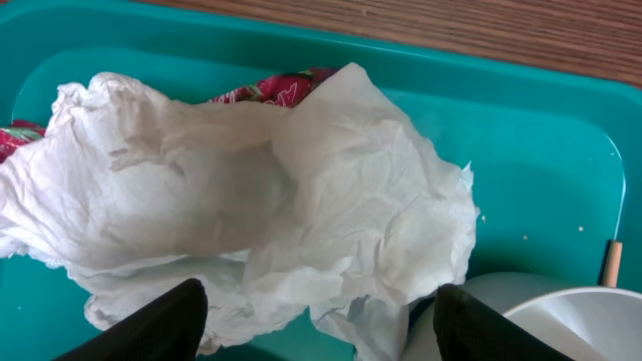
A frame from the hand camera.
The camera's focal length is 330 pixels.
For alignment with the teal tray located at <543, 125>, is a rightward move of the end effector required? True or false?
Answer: True
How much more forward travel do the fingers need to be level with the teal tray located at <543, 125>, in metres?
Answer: 0.073 metres
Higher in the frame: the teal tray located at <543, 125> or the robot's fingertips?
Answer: The teal tray located at <543, 125>
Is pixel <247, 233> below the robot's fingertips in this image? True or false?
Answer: False
